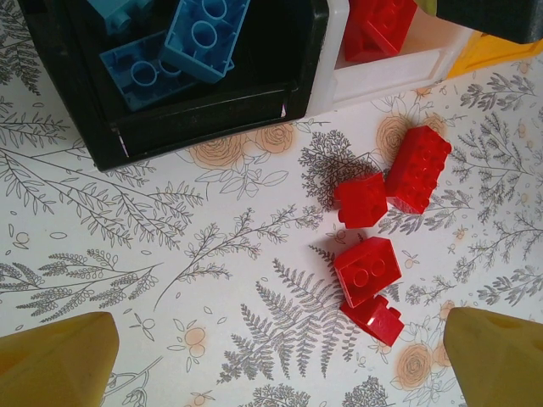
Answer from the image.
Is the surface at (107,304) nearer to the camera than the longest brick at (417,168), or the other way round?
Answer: surface at (107,304)
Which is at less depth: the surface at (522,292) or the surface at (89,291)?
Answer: surface at (89,291)
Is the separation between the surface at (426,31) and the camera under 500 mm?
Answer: yep
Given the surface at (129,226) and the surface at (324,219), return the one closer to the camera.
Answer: surface at (129,226)
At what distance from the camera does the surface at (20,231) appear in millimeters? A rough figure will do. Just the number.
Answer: 176
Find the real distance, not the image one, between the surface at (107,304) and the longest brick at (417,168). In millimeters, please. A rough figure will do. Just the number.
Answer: 232
